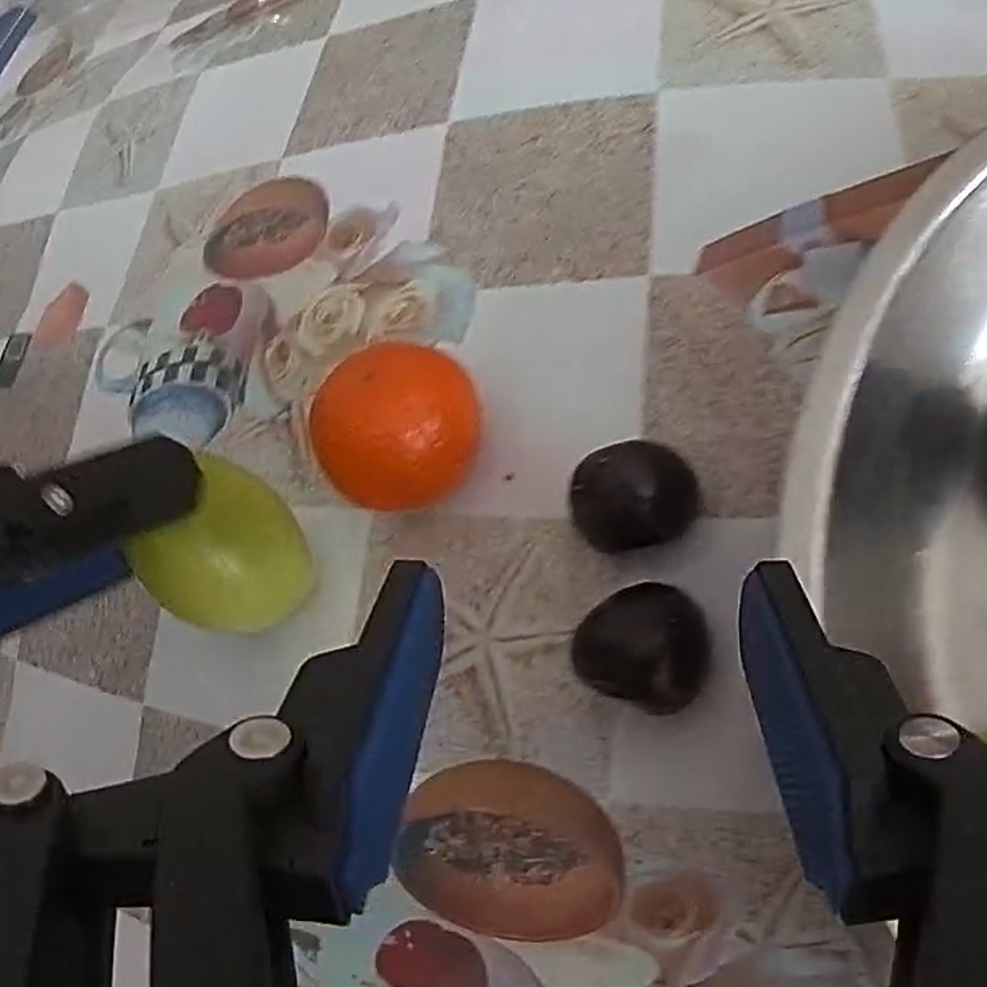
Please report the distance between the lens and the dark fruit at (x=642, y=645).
0.147 metres
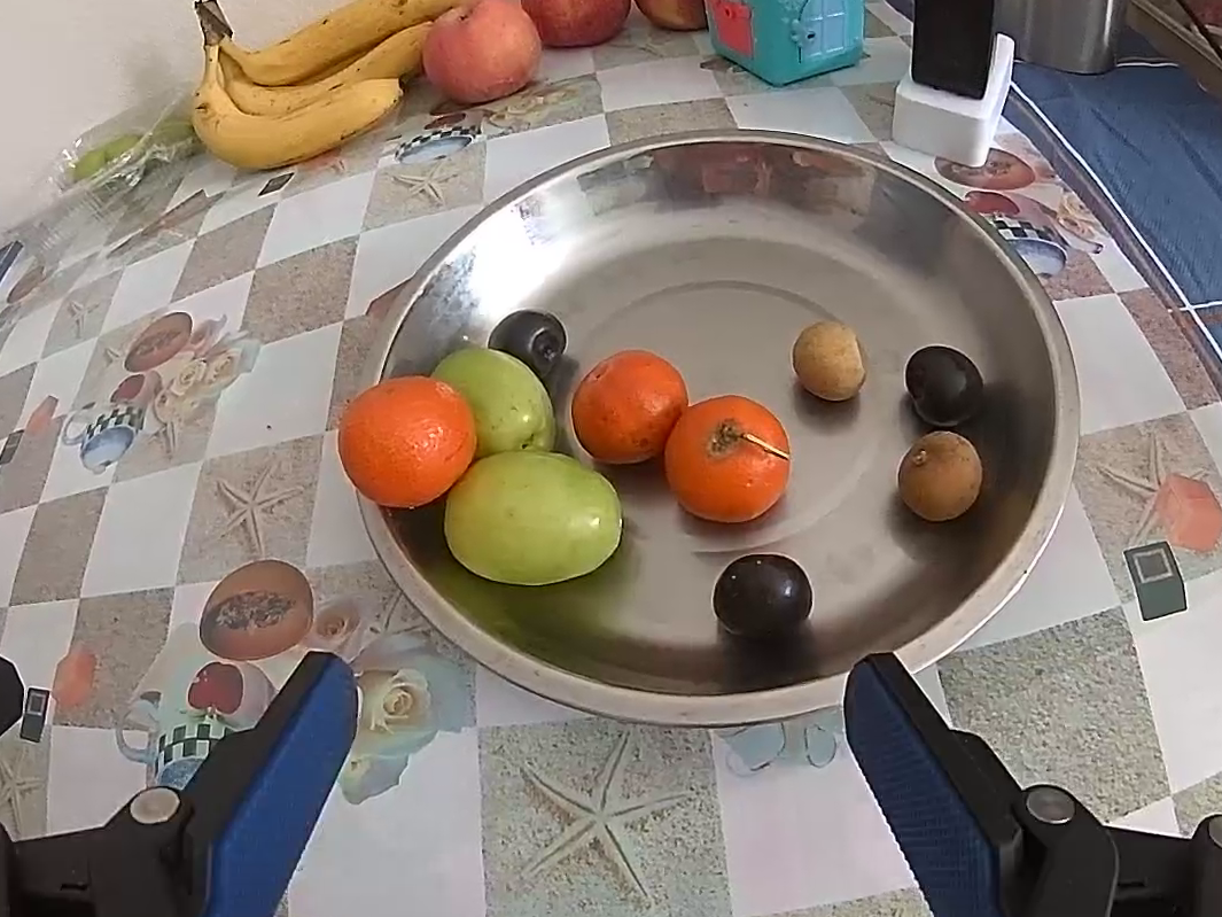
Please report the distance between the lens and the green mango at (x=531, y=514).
0.191 metres
